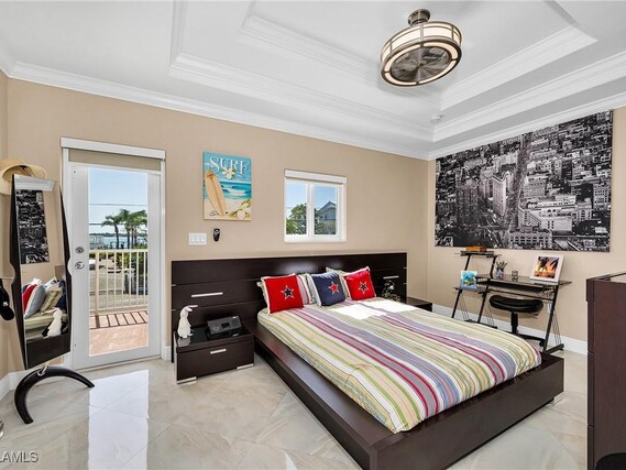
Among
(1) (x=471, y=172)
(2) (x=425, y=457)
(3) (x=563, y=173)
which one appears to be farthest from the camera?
(1) (x=471, y=172)

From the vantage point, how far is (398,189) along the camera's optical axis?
16.0ft

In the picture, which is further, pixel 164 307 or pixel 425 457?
pixel 164 307

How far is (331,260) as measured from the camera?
410 cm

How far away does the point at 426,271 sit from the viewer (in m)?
5.20

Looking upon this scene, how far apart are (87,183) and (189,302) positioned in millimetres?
1465

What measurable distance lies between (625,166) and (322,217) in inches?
126

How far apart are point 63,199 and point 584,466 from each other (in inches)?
166

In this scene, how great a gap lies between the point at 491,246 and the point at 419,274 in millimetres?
1182

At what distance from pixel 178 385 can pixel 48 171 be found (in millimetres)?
2185

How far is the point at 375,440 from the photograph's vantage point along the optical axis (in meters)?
1.55

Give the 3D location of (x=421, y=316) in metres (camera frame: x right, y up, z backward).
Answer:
(1.06, -0.79, -3.10)

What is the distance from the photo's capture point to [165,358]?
3242 mm

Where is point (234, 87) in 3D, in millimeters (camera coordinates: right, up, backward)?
(-765, 1446, -3121)

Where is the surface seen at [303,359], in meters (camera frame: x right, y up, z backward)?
(-0.08, -0.97, -2.49)

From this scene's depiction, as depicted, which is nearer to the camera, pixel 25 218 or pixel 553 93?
pixel 25 218

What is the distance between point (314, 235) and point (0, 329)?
3.13 m

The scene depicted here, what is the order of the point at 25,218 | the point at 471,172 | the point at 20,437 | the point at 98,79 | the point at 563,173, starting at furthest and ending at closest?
the point at 471,172 > the point at 563,173 > the point at 98,79 > the point at 25,218 > the point at 20,437

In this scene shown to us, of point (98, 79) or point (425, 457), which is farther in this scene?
point (98, 79)

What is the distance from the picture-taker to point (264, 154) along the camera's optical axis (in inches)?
149

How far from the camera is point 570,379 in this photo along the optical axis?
285 cm

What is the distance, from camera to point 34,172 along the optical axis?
8.20 ft

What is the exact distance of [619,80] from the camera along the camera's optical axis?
9.30 feet
